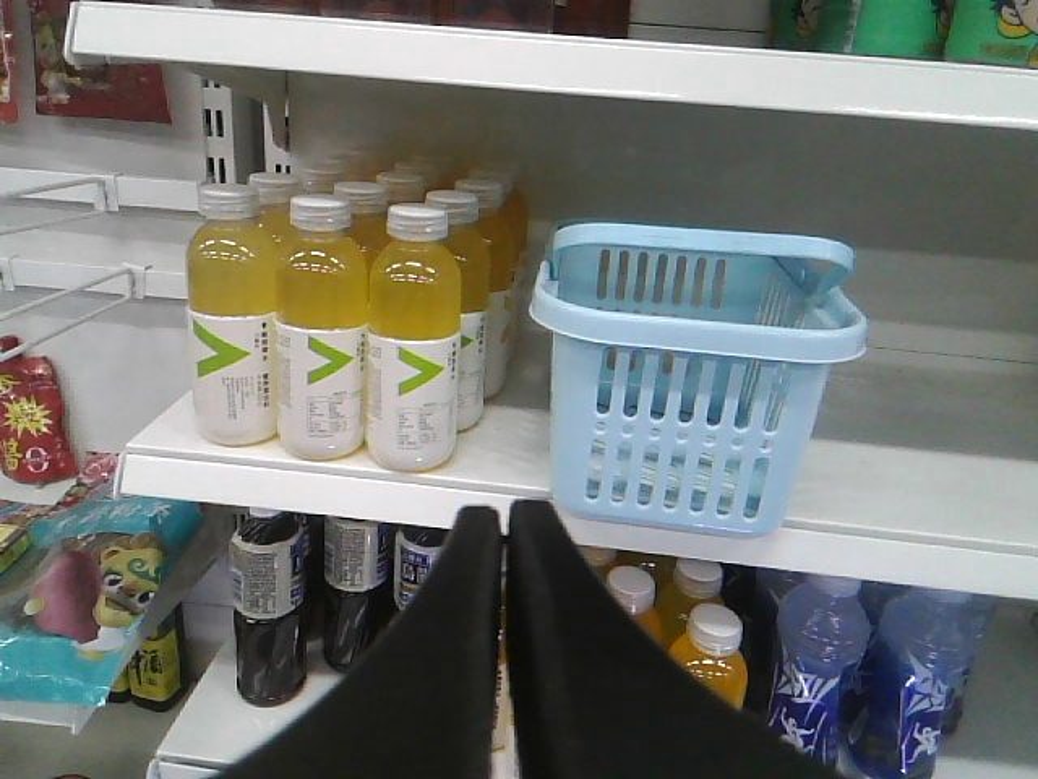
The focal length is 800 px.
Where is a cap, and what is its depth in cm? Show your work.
Location: (716, 628)
Endpoints: (688, 622), (741, 636)
Span in pixels = sqrt((741 - 688)^2 + (636 - 622)^2) = 55 px
Real span ≈ 4.1 cm
Depth = focal length * real span / span in pixels = 800 * 4.1 / 55 = 59.6 cm
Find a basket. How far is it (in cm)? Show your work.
Location: (698, 341)
Endpoints: (552, 370), (822, 389)
Span in pixels = sqrt((822 - 552)^2 + (389 - 370)^2) = 271 px
Real span ≈ 15.9 cm
Depth = focal length * real span / span in pixels = 800 * 15.9 / 271 = 46.9 cm
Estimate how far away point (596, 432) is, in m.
0.50
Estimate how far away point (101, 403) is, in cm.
97.1
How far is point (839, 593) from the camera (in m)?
0.64
